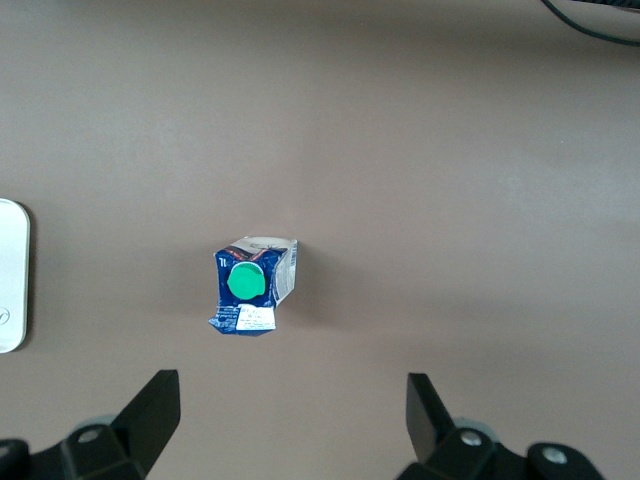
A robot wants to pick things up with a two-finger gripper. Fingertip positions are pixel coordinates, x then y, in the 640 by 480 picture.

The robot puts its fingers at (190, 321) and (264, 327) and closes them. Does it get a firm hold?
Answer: No

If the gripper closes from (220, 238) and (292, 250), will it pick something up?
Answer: No

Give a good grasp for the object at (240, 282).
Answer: [[212, 287], [288, 291]]

